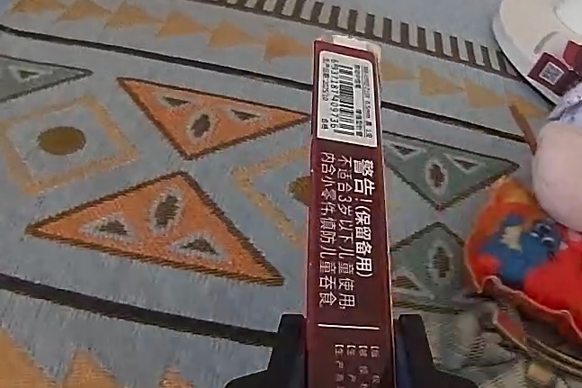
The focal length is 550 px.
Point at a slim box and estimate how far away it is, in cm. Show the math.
Pixel: (352, 354)
Edge pixels: (305, 361), (394, 359)
Span in pixels = sqrt((394 - 305)^2 + (361 - 359)^2) = 89 px
True span: about 1.8 cm
Depth = focal length * true span / span in pixels = 550 * 1.8 / 89 = 11.1 cm
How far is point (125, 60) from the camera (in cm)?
23.4
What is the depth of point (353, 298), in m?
0.115
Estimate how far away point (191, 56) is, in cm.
24.8
